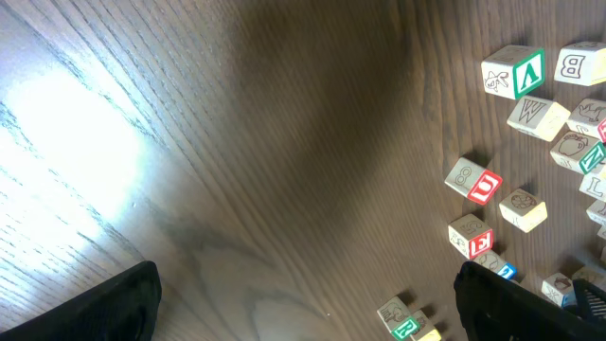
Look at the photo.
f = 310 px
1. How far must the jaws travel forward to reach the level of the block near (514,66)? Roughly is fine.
17 cm in the pointing direction.
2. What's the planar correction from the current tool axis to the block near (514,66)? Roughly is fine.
It's 16 cm right and 4 cm up in the gripper's frame.
